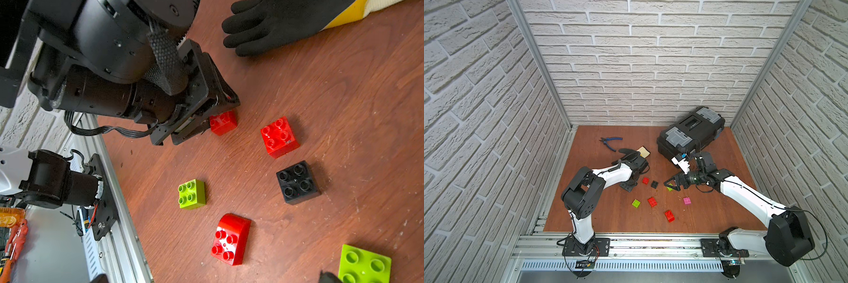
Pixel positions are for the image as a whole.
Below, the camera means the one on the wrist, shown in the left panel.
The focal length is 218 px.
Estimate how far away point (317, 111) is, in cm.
23.6
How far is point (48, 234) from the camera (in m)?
0.569
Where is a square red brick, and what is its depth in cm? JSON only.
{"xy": [279, 138], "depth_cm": 23.5}
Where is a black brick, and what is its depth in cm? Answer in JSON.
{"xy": [298, 182], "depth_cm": 21.3}
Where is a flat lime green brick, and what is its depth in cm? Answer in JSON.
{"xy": [365, 274], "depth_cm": 16.3}
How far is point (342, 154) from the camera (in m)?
0.211
